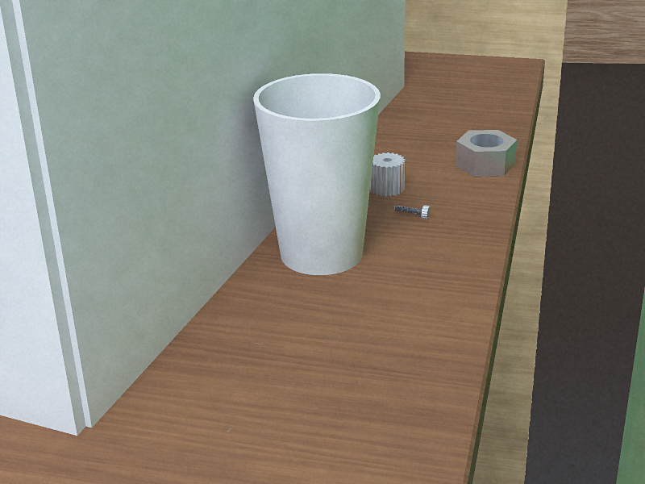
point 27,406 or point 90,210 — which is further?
point 27,406

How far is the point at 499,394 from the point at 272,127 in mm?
1048

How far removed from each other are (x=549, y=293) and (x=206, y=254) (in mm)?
1716

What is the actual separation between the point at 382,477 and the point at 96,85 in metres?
0.224

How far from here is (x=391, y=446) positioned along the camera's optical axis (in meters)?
0.510

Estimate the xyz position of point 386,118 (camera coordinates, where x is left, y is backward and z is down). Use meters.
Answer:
(-0.053, -0.868, -0.102)

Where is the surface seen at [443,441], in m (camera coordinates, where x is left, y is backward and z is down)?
(-0.059, -0.512, 0.097)

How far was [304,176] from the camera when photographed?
61.1 centimetres

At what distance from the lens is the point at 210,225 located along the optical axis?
0.615m

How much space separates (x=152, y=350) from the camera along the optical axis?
57.4 cm

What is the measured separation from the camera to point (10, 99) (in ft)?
1.433

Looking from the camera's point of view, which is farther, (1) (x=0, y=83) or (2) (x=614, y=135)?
(2) (x=614, y=135)

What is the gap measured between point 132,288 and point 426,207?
0.239 meters

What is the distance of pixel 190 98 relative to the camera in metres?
0.567

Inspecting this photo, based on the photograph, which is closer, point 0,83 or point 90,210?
point 0,83

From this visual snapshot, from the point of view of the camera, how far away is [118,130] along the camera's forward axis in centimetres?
50.6

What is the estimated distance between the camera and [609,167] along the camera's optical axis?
2.769 metres

